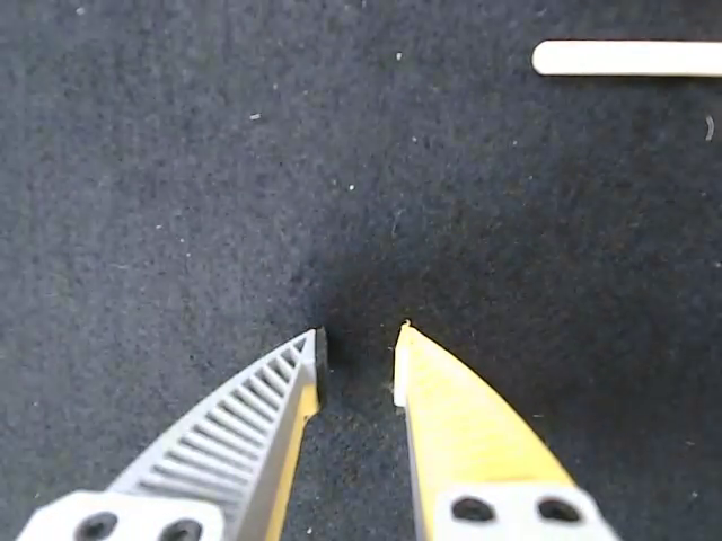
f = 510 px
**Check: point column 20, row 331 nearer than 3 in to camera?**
Nope.

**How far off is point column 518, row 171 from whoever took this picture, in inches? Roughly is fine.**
About 4 in.

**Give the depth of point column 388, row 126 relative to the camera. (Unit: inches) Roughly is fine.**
I'd estimate 4 in.

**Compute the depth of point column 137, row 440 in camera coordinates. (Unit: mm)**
127 mm or so.

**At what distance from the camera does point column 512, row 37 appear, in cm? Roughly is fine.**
10 cm from the camera.

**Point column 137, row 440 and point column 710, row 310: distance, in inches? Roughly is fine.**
It's about 5 in.

